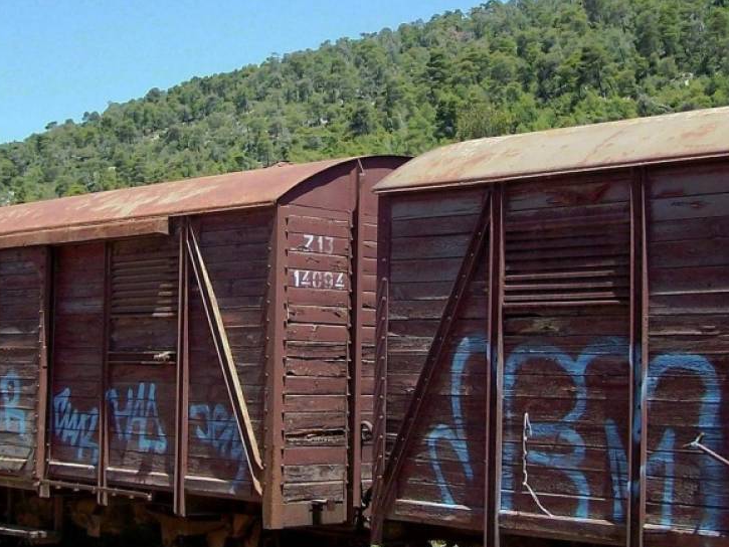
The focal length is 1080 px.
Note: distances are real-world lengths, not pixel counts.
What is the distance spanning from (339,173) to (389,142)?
47.7 metres

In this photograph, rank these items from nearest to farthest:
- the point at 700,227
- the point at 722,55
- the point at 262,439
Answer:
the point at 700,227 < the point at 262,439 < the point at 722,55

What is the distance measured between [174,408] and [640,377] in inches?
166

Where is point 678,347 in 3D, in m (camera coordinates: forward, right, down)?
(6.09, 1.76, 0.42)

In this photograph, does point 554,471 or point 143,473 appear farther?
point 143,473

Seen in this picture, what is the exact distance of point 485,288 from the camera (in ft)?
22.9

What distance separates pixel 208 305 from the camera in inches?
342

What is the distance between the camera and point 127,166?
238ft

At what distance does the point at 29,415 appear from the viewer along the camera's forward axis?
1025 centimetres

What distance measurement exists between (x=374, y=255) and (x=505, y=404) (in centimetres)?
244

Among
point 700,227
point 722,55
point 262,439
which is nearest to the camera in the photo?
point 700,227

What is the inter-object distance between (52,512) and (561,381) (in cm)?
617

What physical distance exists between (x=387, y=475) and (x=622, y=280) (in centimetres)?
212

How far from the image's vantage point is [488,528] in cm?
672

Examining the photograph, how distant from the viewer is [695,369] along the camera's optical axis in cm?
600

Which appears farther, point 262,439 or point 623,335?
point 262,439

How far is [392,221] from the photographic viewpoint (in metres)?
7.49

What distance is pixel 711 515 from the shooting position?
5.86 meters

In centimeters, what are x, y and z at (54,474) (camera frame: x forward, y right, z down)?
(998, -290, 188)

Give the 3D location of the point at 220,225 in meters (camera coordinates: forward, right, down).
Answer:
(8.74, -1.17, -0.39)

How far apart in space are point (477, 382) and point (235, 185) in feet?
9.96

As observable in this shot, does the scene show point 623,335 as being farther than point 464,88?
No

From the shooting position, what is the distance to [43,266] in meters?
10.3
